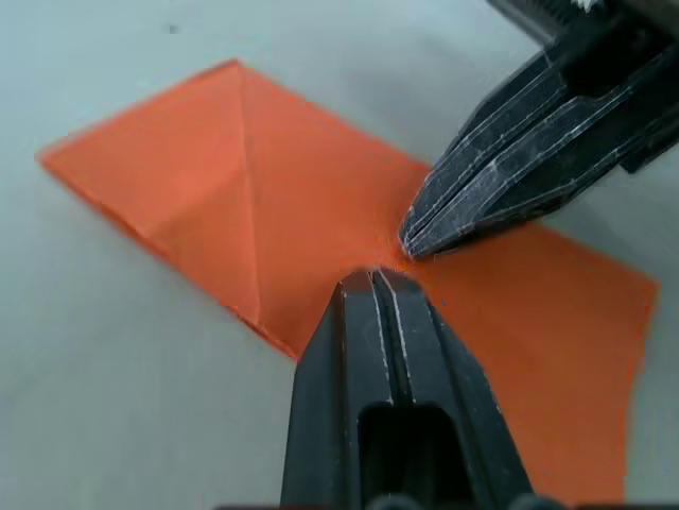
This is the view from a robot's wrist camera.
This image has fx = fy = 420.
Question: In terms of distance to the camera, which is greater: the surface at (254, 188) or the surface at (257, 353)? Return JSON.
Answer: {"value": "surface at (254, 188)"}

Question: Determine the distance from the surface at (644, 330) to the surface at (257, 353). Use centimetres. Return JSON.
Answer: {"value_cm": 9.7}

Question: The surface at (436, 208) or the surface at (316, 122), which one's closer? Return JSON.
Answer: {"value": "surface at (436, 208)"}

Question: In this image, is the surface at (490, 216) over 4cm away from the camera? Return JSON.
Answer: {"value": true}

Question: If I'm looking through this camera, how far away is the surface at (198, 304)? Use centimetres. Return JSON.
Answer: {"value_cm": 9.2}

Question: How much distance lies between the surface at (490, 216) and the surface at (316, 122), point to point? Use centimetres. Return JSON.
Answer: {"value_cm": 6.5}

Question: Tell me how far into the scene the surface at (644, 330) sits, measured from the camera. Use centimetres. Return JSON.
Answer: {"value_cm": 10.6}

